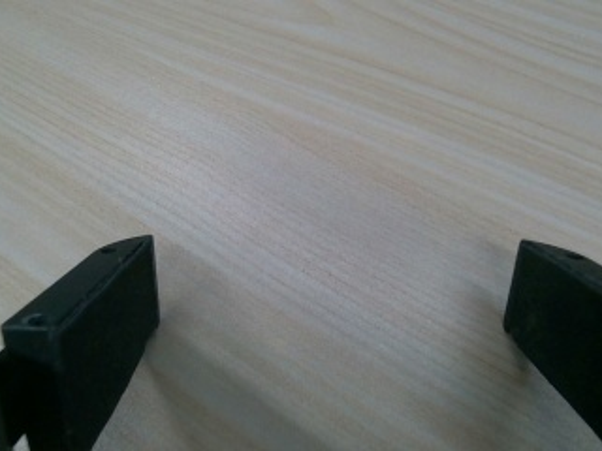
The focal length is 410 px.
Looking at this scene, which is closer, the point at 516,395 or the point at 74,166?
the point at 516,395

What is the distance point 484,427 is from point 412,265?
0.132 ft

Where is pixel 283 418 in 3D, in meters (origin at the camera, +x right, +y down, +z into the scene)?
(-0.004, 0.043, 0.091)

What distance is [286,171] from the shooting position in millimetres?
123

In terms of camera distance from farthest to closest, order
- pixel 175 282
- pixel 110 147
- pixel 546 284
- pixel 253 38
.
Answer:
pixel 253 38 > pixel 110 147 > pixel 175 282 > pixel 546 284

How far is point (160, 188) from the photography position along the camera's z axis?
11.9 centimetres

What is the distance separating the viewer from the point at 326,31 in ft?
0.502

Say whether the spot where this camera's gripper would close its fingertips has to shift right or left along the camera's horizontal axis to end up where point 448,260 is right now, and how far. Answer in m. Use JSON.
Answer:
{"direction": "right", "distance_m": 0.033}

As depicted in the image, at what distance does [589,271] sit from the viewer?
0.071 meters

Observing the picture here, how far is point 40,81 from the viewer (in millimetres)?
139

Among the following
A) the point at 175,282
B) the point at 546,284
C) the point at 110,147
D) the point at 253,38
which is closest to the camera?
the point at 546,284

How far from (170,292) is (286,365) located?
3.5 cm

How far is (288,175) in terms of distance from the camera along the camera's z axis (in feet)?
0.400

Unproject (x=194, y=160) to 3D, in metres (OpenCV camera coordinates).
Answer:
(-0.032, -0.020, 0.124)

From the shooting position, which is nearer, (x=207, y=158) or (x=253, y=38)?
(x=207, y=158)

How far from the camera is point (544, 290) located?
0.078 meters

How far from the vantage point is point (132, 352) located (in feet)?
0.247

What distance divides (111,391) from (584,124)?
0.500ft

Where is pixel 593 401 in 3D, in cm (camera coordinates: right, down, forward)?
(4.7, 2.9, 6.7)

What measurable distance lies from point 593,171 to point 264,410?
11.7 centimetres

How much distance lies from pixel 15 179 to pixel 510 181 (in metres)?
0.148

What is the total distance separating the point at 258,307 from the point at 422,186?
0.194 ft

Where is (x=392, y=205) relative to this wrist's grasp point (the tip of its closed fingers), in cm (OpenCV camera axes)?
(2.0, -1.2, 0.5)

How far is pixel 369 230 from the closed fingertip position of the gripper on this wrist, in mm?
14

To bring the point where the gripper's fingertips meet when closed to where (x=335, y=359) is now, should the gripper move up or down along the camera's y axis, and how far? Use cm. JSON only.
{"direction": "down", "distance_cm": 2.6}

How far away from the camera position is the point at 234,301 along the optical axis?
0.104 m
